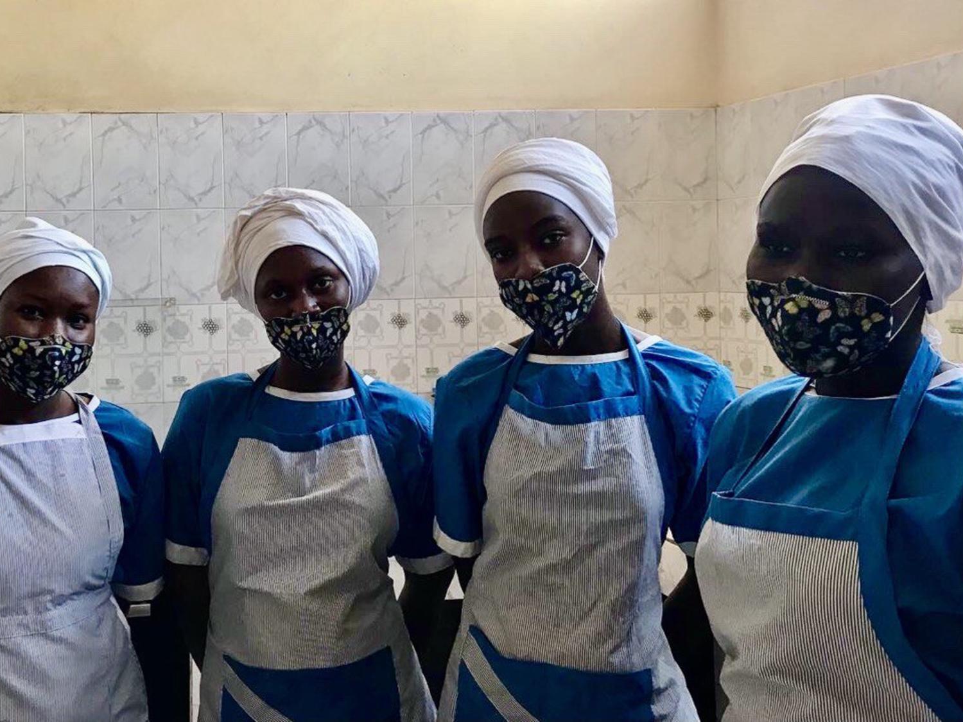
Prompt: Work out how far the dark patterned cloth mask near [824, 324] is from the point at [382, 524].
(A) 1.80 m
(B) 1.15 m
(C) 0.73 m
Response: C

Prompt: Range to the point at [511, 613]?
(A) 0.21 m
(B) 0.85 m
(C) 1.70 m
(D) 0.42 m
Response: C

Prompt: What's the range from the camera to the white head wrap near [11, 269]?
(A) 1.77 m
(B) 2.75 m
Response: A

Prompt: How much more distant from the viewpoint is the point at [382, 524] than the dark patterned cloth mask near [824, 324]?
(A) 1.75 m
(B) 0.50 m
(C) 0.94 m
(D) 0.27 m
Response: B

Prompt: Would you say the point at [890, 401] or the point at [538, 249] is farther from the camera?
(A) the point at [538, 249]
(B) the point at [890, 401]
Response: A

Prompt: Work out how far the woman near [568, 463] is from the camera's viewpoint.
(A) 0.60 m
(B) 1.67 m
(C) 1.00 m
Response: B

